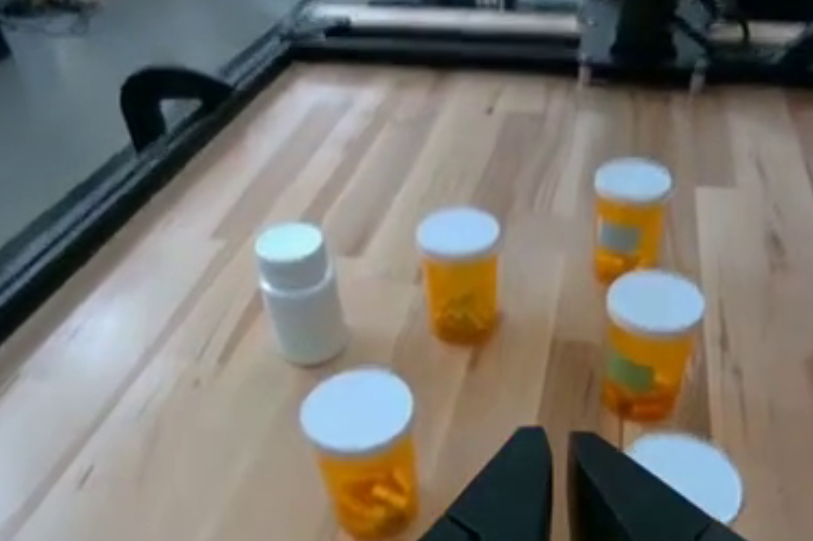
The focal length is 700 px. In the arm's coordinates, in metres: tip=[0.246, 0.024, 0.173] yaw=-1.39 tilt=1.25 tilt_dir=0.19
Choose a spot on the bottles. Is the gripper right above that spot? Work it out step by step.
Bottles: at (363, 449)
Going straight down, the gripper lands: below the image
Offset right in the image ≈ -0.066 m
Offset up in the image ≈ 0.108 m
Image right, in the arm's axes = (cos(yaw), sin(yaw)) = (cos(-1.39), sin(-1.39)) = (0.180, -0.984)
Image up, in the arm's axes = (-sin(yaw), cos(yaw)) = (0.984, 0.180)
Move = offset right · image right + offset up · image up = -0.066 · (0.180, -0.984) + 0.108 · (0.984, 0.180) = (0.094, 0.084) m
New position = tip + move = (0.246, 0.024) + (0.094, 0.084) = (0.340, 0.108) m
Length of the move = √(0.094² + 0.084²) = 0.126 m
Lined up (within 0.02 m)? 0.126 ≥ 0.02, so no
